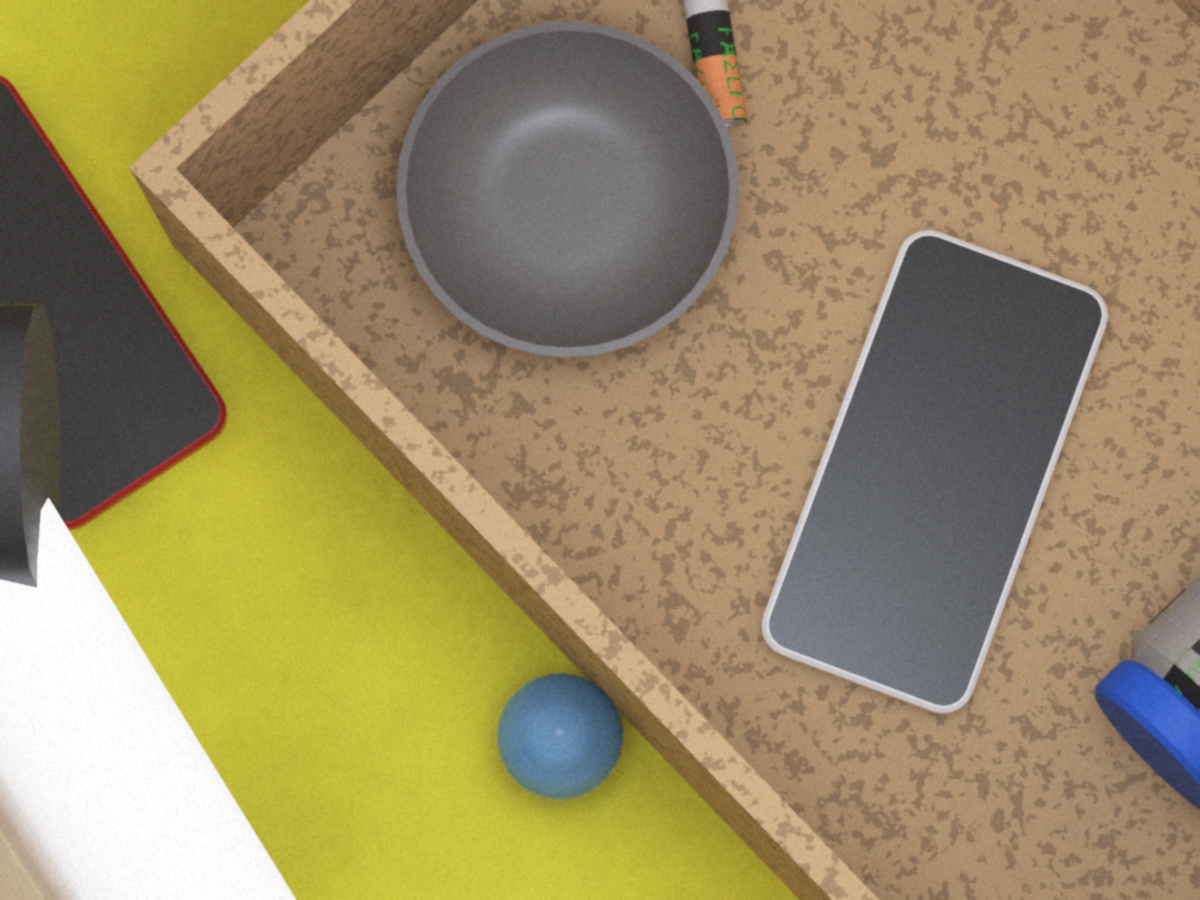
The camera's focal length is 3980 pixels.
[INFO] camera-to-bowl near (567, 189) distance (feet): 4.2
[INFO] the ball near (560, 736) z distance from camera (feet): 4.0
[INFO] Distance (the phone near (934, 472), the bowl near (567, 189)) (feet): 0.5
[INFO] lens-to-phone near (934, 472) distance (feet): 4.2
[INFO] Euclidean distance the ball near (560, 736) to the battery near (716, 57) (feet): 0.7
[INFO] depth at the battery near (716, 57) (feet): 4.2
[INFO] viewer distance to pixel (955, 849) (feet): 4.1
